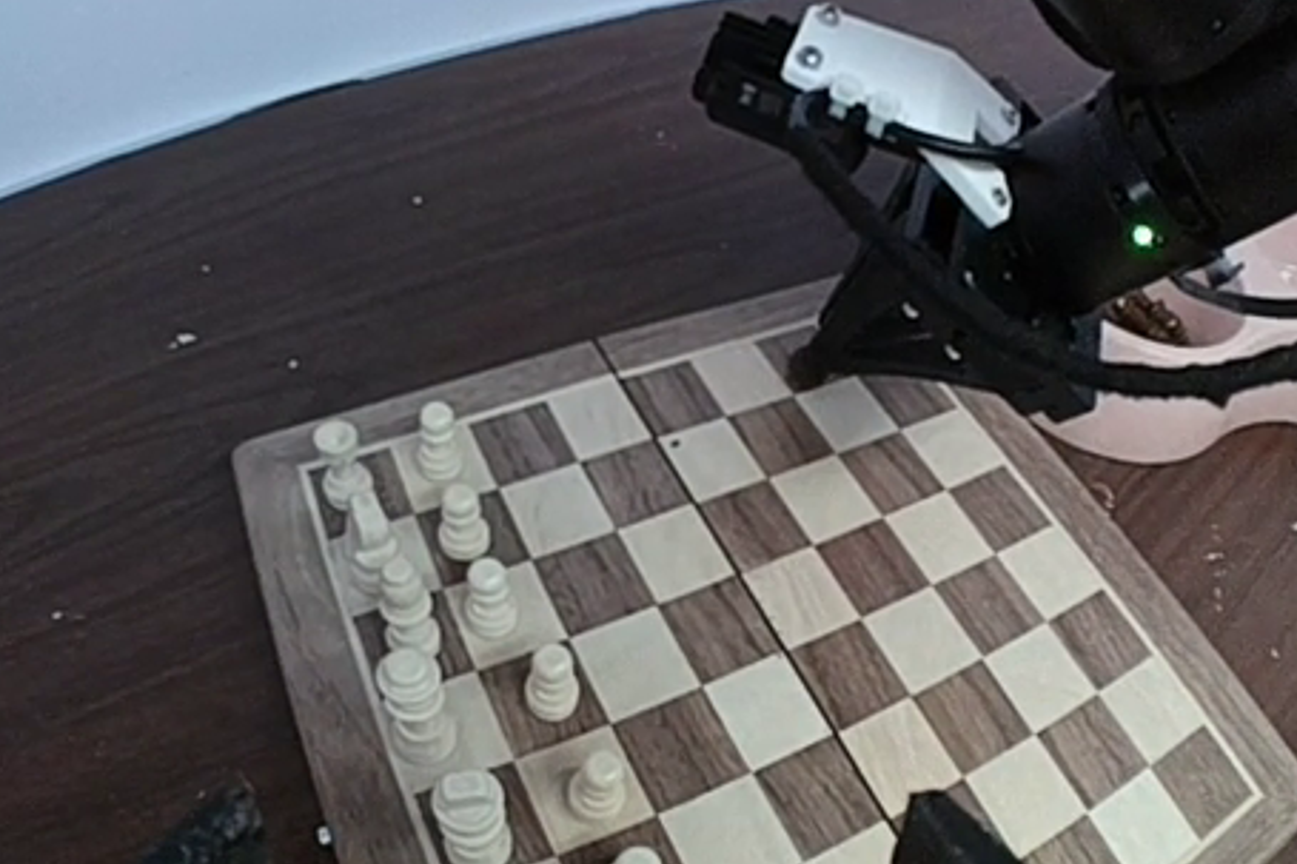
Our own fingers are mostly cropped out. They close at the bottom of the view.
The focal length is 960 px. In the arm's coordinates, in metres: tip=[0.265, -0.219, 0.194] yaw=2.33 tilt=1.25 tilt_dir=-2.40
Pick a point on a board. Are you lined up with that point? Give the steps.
Board: pixel (836, 600)
Spot straight below the gripper: below the picture
Offset right in the picture ≈ 0.087 m
Offset up in the picture ≈ 0.128 m
Picture right, in the arm's axes = (cos(yaw), sin(yaw)) = (cos(2.33), sin(2.33)) = (-0.688, 0.725)
Picture up, in the arm's axes = (-sin(yaw), cos(yaw)) = (-0.725, -0.688)
Move = offset right × picture right + offset up × picture up = 0.087 × (-0.688, 0.725) + 0.128 × (-0.725, -0.688) = (-0.153, -0.025) m
Target = tip + move = (0.265, -0.219) + (-0.153, -0.025) = (0.112, -0.244) m
Length of the move = √((-0.153)² + (-0.025)²) = 0.155 m
Lined up (within 0.02 m)? 0.155 ≥ 0.02, so no
